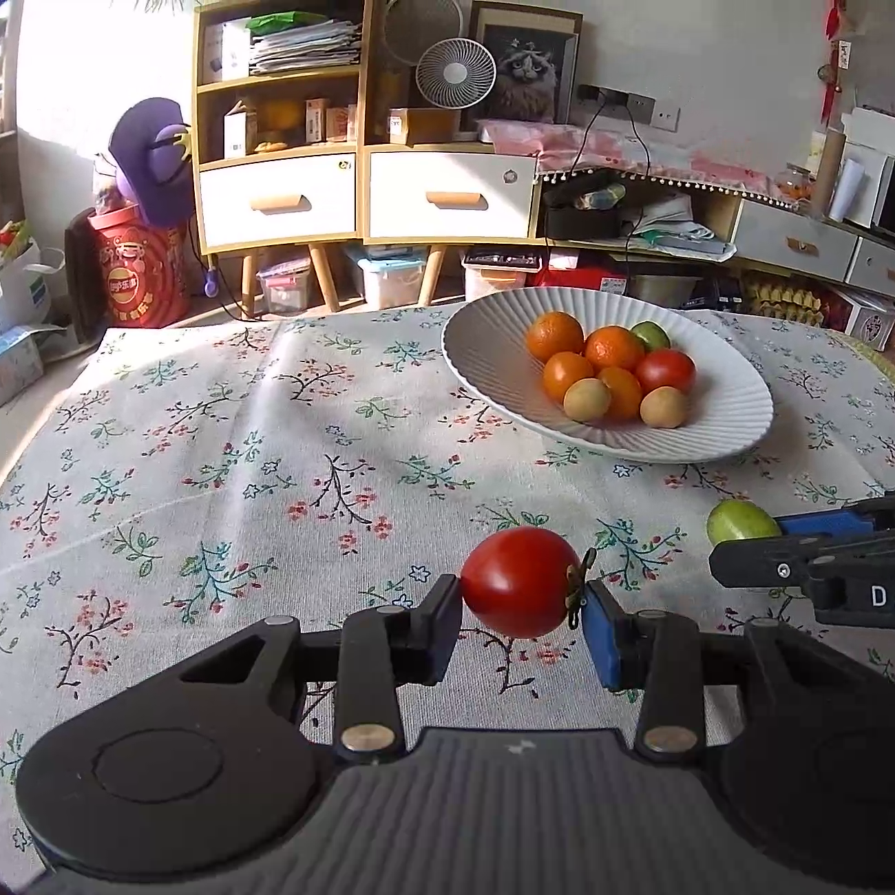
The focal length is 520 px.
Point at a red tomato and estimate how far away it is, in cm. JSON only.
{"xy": [519, 582], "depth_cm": 13.5}
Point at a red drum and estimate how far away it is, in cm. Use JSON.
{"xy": [140, 276], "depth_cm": 89.9}
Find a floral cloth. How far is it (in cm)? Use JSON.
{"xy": [261, 448], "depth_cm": 25.1}
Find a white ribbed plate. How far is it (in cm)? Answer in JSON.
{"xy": [732, 427], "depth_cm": 27.0}
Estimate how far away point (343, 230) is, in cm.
96.4
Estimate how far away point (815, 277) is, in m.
1.22
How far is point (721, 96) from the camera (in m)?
1.08
